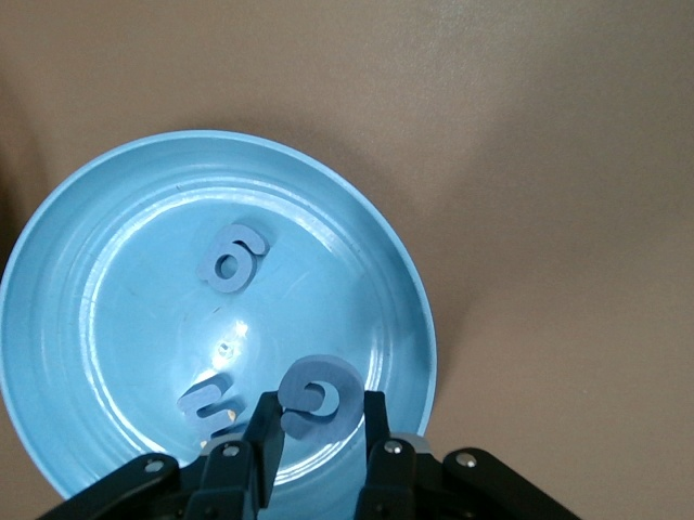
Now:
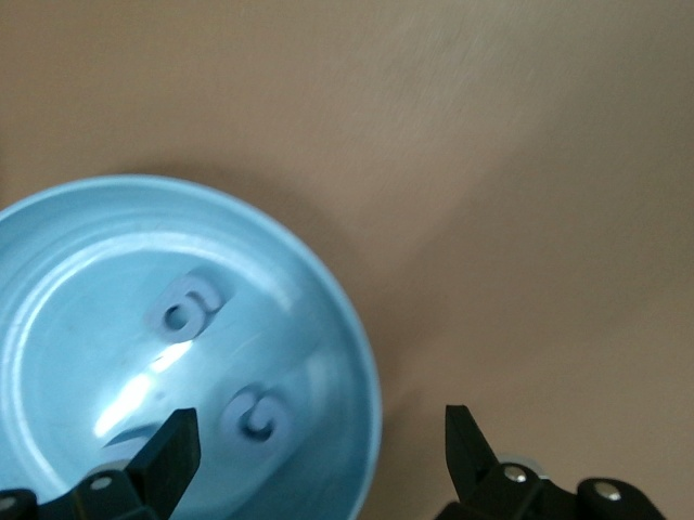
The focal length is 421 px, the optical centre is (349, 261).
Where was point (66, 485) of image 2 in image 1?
[152, 442]
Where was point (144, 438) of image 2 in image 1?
[213, 387]
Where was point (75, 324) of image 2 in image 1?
[137, 289]
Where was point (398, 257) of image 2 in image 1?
[430, 178]
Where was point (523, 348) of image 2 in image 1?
[569, 251]
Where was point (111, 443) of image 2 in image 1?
[185, 394]
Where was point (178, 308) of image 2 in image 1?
[227, 257]
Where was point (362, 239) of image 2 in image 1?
[392, 167]
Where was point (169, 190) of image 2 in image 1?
[204, 140]
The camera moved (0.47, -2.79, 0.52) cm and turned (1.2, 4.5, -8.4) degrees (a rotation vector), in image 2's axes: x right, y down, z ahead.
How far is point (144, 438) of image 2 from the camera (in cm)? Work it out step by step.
Same point in image 1: (213, 387)
Lens distortion: small
With the camera's turn undone = (213, 387) rotated by (-1.2, -4.5, 8.4) degrees = (156, 376)
Parallax in y = 376 - 438 = -62 px
Pixels from centre = 376 - 261 = 115 px
Depth = (focal length * move down - pixels from centre * move ahead) / parallax = (421 * (-2.79) - 115 * 0.52) / (-62) = (-1174.59 - 59.8) / (-62) = -1234.39 / (-62) = 19.9 cm
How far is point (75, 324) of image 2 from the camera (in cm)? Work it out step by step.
Same point in image 1: (137, 289)
Lens distortion: small
With the camera's turn undone = (137, 289) rotated by (-1.2, -4.5, 8.4) degrees = (91, 264)
Parallax in y = 264 - 324 = -60 px
Pixels from centre = 264 - 261 = 3 px
Depth = (focal length * move down - pixels from centre * move ahead) / parallax = (421 * (-2.79) - 3 * 0.52) / (-60) = (-1174.59 - 1.56) / (-60) = -1176.15 / (-60) = 19.6 cm
